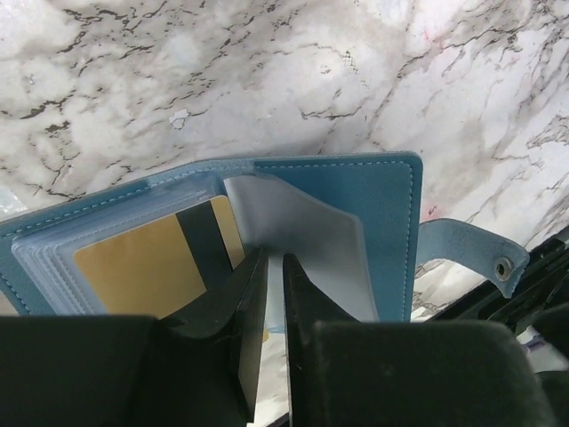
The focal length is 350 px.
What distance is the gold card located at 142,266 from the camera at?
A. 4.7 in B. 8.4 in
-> A. 4.7 in
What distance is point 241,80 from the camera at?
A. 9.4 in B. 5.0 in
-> B. 5.0 in
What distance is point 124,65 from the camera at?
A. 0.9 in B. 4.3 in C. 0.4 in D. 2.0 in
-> B. 4.3 in
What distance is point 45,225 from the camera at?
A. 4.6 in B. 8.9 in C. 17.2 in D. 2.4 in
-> A. 4.6 in
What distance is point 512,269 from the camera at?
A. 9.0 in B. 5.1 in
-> B. 5.1 in
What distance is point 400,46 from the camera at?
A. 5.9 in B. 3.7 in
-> A. 5.9 in
